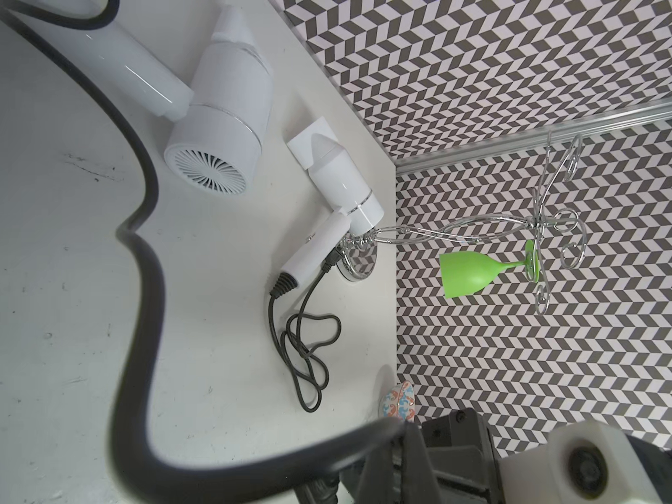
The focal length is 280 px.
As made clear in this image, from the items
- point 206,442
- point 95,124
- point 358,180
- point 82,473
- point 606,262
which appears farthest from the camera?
point 606,262

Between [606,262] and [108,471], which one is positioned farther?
[606,262]

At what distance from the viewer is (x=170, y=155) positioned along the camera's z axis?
0.888ft

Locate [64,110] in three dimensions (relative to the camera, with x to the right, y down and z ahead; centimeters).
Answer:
(-18.3, -9.0, 23.5)

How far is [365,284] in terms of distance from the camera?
2.029ft

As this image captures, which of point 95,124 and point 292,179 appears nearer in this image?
point 95,124

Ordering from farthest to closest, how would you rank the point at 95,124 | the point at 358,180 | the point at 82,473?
the point at 358,180, the point at 95,124, the point at 82,473

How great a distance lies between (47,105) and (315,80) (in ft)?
1.238

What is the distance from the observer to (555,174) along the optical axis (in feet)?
2.066

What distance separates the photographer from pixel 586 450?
0.349 feet

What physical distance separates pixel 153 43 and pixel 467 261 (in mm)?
495

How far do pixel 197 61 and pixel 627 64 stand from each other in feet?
2.378

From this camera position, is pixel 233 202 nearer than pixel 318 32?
Yes

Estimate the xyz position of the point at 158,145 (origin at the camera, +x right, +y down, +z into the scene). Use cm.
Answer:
(-15.2, -8.6, 28.3)

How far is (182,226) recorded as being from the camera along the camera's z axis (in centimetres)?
29.4

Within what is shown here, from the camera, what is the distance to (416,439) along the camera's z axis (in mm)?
75

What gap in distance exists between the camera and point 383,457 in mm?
70

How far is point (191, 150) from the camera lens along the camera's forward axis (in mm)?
261

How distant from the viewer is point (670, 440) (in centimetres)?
43.1

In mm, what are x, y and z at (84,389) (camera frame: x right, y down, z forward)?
(-173, 91, 223)

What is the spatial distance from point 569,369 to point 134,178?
2.661ft

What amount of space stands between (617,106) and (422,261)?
0.558 meters

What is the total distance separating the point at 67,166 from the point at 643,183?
93.1cm
